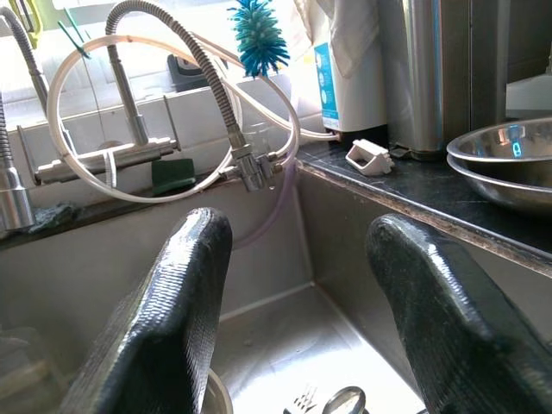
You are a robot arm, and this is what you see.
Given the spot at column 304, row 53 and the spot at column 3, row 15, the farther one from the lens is the spot at column 304, row 53.
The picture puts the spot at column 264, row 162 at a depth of 409 millimeters.
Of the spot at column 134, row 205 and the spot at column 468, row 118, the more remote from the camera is the spot at column 134, row 205.
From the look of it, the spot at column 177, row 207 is 498 millimeters from the camera.
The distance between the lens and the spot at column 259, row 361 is 484 millimeters.
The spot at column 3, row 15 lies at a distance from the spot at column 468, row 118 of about 512 millimeters.
